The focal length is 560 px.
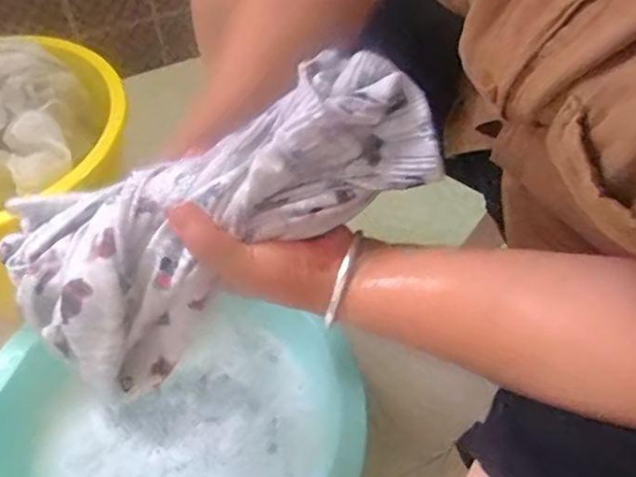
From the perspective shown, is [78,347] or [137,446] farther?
[137,446]

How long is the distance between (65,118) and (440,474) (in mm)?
606

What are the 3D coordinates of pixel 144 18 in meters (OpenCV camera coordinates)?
(-0.322, -0.408, 1.027)

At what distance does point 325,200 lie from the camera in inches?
13.01

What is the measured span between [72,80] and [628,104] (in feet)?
2.190

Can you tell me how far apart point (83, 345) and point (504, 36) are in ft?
0.930

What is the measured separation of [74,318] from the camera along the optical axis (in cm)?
32.8

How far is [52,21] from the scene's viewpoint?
3.202 feet

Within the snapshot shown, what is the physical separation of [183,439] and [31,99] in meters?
0.443

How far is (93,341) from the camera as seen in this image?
0.336 m

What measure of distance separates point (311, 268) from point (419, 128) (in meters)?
0.102

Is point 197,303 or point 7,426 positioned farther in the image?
point 7,426

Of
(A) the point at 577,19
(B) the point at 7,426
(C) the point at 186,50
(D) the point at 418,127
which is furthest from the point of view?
(C) the point at 186,50

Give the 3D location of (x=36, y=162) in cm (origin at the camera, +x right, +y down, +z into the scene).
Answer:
(-30.1, -8.2, 58.9)

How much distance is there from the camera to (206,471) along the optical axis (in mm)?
621

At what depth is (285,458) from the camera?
626 millimetres

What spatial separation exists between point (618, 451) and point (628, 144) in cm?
17.3

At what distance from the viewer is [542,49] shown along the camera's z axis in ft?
0.754

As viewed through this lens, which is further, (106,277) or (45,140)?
(45,140)

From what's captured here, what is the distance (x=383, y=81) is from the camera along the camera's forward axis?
310mm

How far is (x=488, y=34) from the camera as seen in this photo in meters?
0.250

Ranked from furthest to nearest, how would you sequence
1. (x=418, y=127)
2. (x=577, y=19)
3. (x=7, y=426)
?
(x=7, y=426) > (x=418, y=127) > (x=577, y=19)

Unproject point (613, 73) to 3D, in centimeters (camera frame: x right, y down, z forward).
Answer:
(10.5, -5.9, 20.5)
